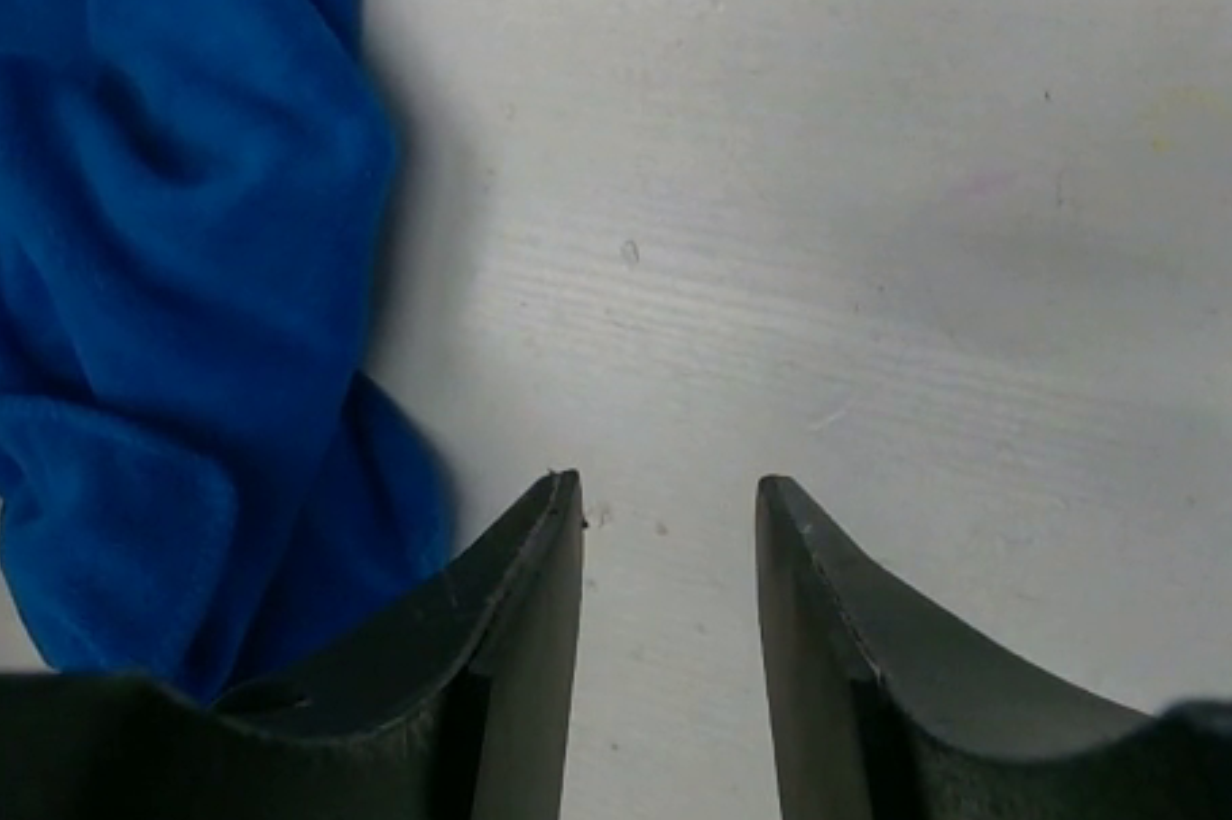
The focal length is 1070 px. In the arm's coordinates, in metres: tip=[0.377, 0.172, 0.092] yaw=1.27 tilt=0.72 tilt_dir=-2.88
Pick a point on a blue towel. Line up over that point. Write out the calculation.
Blue towel: pixel (109, 336)
Where the gripper would land: (837, 358)
Gap right in the image ≈ -0.146 m
Gap up in the image ≈ 0.001 m
Image right, in the arm's axes = (cos(yaw), sin(yaw)) = (cos(1.27), sin(1.27)) = (0.296, 0.955)
Image up, in the arm's axes = (-sin(yaw), cos(yaw)) = (-0.955, 0.296)
Move = gap right × image right + gap up × image up = -0.146 × (0.296, 0.955) + 0.001 × (-0.955, 0.296) = (-0.044, -0.139) m
Goal = tip + move = (0.377, 0.172) + (-0.044, -0.139) = (0.333, 0.033) m
Distance to move = √((-0.044)² + (-0.139)²) = 0.146 m
Lined up before moving (within 0.02 m)? 0.146 ≥ 0.02, so no
